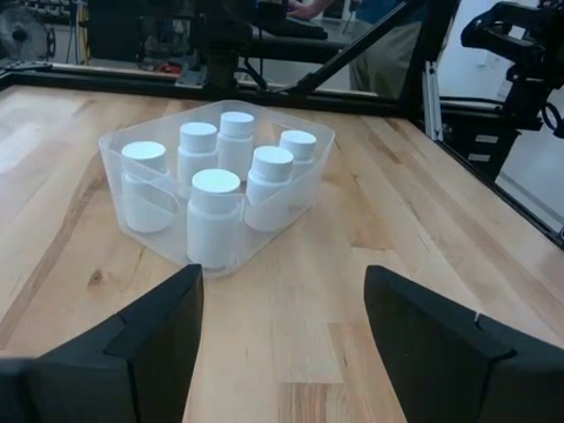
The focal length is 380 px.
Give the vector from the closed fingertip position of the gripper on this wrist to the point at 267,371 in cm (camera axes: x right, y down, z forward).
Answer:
(-0.9, 6.7, 9.6)

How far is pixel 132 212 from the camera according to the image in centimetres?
27.5

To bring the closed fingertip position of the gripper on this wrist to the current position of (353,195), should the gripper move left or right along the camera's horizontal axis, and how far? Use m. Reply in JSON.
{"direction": "right", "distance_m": 0.065}

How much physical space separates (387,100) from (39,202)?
64.7 cm

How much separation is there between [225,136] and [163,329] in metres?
0.326

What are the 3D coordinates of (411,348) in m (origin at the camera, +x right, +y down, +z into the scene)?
(0.027, 0.029, 0.083)

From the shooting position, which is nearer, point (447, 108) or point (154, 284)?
point (154, 284)

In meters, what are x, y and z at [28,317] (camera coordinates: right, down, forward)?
(-0.140, 0.059, 0.198)

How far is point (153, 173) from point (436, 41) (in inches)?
24.44

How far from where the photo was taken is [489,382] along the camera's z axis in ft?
0.202

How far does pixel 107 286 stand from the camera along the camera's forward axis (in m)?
0.231

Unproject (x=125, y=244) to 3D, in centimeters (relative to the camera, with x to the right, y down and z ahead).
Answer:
(-11.2, 2.4, 26.3)

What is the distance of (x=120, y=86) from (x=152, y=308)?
66.6 cm

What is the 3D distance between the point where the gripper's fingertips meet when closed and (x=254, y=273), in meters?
0.156

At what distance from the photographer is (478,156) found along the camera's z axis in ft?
2.645

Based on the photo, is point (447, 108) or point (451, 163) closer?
point (451, 163)

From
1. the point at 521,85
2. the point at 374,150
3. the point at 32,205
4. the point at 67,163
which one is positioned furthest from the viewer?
the point at 521,85

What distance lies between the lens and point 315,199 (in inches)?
14.08

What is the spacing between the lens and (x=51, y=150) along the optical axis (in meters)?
0.342

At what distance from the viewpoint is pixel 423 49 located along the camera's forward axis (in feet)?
2.281

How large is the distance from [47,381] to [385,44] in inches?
32.12

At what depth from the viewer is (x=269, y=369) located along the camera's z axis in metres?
0.207

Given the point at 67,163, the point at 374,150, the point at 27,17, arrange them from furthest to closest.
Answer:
the point at 27,17
the point at 374,150
the point at 67,163

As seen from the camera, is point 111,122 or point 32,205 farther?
point 111,122

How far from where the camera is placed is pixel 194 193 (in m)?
0.253

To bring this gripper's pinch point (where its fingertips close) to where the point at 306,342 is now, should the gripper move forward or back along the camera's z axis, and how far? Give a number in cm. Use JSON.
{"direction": "forward", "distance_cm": 11.6}
